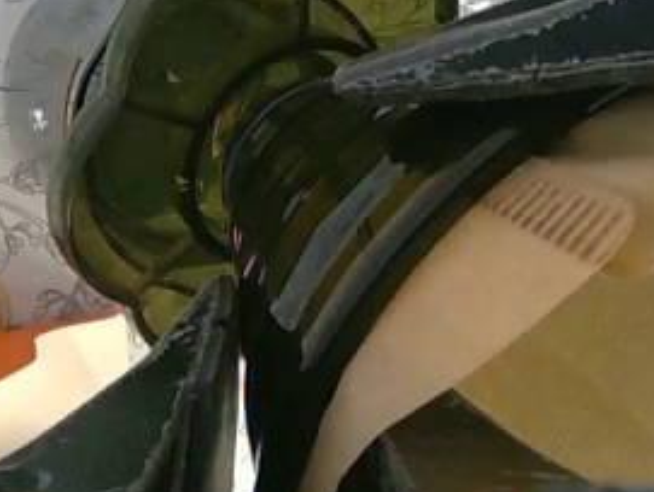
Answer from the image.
For this photo, is the spot at (568, 249) or the spot at (124, 252) closer to the camera? Answer in a sentence.
Of the spot at (124, 252) and the spot at (568, 249), the one nearer the lens is the spot at (568, 249).
Which object lies further away from the lens, the spot at (39, 170) or the spot at (406, 447)? Answer in a sentence.
Looking at the spot at (39, 170) and the spot at (406, 447), the one further back is the spot at (39, 170).
Estimate the distance that separates the spot at (406, 447) and the spot at (568, 249). Answer in a sentence.
The 3D distance between the spot at (406, 447) and the spot at (568, 249) comes to 30 mm.
Is distance camera to the spot at (546, 170) smaller than 200 mm?
Yes
Could you estimate how far the spot at (382, 334) is from the camera? Answer in a sentence.
Along the camera's viewing axis, the spot at (382, 334) is 107 mm out.
Along the viewing direction, how far away is the spot at (647, 131)? Answer in a sentence.
The z-distance from the camera to the spot at (647, 131) is 104 mm.
